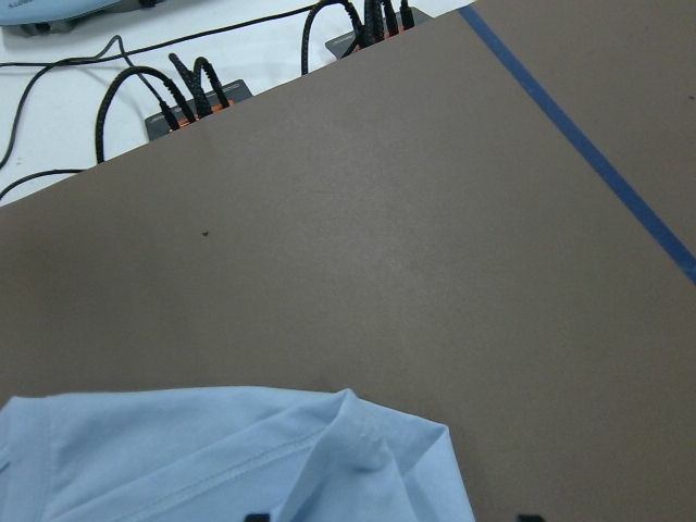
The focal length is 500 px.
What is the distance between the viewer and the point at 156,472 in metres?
0.23

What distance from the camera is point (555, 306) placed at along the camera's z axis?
25.1cm

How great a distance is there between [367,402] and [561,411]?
0.293ft

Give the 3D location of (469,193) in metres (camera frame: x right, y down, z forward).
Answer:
(0.067, -0.037, 0.283)

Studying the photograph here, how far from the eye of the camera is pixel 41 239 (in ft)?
0.96

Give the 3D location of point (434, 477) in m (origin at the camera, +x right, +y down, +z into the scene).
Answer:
(0.036, 0.093, 0.214)

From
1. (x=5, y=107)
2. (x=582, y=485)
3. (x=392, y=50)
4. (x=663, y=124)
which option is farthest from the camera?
(x=5, y=107)

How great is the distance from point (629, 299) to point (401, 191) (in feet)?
0.42

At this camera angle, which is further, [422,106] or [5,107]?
[5,107]

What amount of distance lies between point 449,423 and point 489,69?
0.22 metres

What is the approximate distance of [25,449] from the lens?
0.24 metres

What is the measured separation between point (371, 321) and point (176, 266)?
112 mm

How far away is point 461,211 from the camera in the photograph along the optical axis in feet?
0.91

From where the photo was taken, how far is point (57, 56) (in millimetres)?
507

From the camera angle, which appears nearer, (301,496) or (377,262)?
(301,496)

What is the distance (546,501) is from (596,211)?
150 mm

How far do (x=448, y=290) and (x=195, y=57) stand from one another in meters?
0.36

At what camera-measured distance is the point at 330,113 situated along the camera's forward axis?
0.32 m

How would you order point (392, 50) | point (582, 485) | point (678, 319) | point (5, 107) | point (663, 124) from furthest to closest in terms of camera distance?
point (5, 107) > point (392, 50) > point (663, 124) > point (678, 319) > point (582, 485)

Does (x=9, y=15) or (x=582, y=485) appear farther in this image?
(x=9, y=15)

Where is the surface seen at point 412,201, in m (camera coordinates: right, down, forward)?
(0.036, -0.033, 0.284)

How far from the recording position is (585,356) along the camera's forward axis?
24.0cm

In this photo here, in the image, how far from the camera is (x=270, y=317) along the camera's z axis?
262 mm
